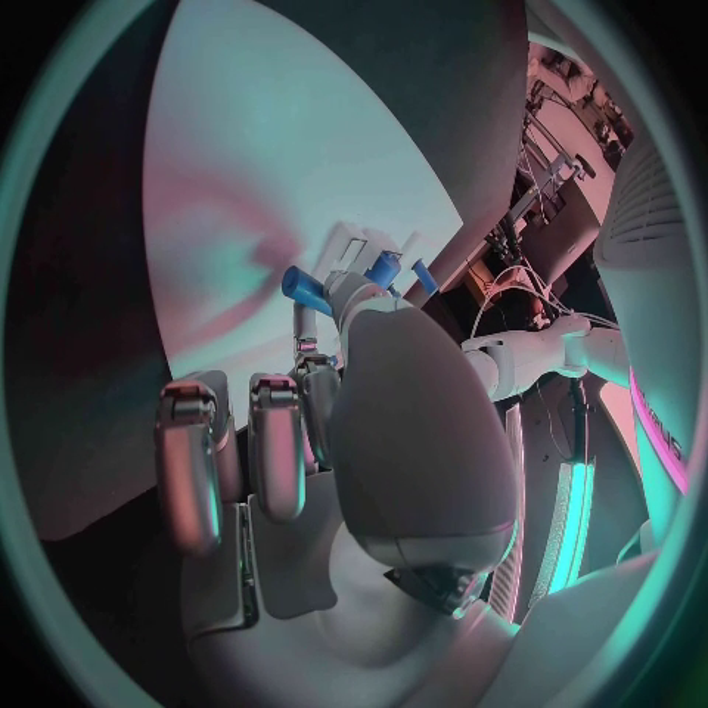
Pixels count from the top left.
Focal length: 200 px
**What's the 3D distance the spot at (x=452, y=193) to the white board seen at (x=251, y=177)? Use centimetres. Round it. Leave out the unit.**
22

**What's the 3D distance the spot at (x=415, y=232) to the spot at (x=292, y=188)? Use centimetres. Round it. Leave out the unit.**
16

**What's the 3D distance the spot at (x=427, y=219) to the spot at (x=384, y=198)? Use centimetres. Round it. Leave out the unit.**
9

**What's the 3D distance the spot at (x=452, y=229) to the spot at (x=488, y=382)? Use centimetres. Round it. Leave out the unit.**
22

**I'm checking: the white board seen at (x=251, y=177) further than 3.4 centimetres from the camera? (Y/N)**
Y

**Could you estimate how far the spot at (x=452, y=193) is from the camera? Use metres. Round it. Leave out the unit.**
0.19

